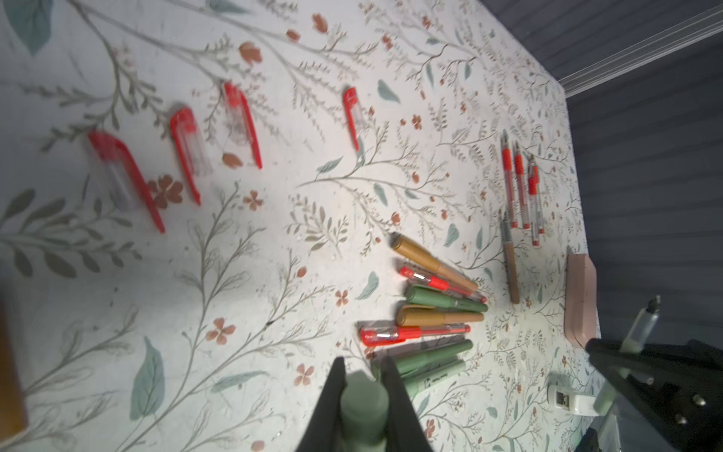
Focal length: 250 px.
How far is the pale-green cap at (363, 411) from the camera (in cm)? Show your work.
Physical size ≈ 1.2 cm
Endpoints: (339, 410), (388, 413)
Size in the image = sqrt((388 - 339)^2 + (413 - 410)^2) = 49 px
Distance = focal length * physical size / size in the image = 250 * 1.2 / 49 = 6.1 cm
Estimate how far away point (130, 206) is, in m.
0.129
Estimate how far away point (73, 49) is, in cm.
12.3
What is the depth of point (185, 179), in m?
0.144
